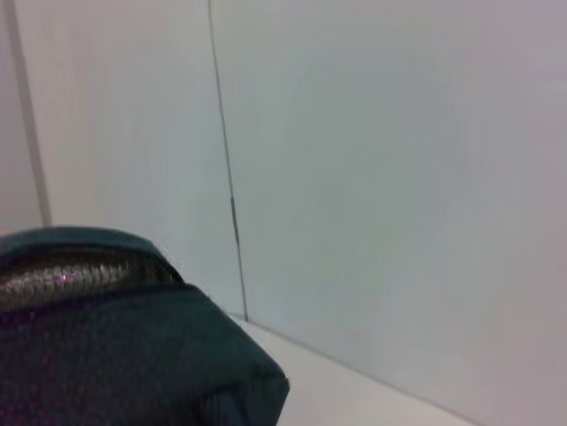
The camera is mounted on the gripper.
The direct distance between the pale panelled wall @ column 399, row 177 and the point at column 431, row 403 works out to 177 mm.
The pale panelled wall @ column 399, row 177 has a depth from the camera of 381 mm.
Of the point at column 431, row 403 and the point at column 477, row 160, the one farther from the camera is the point at column 431, row 403.
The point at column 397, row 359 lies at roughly 430 mm from the camera.
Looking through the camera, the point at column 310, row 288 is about 485 mm away.
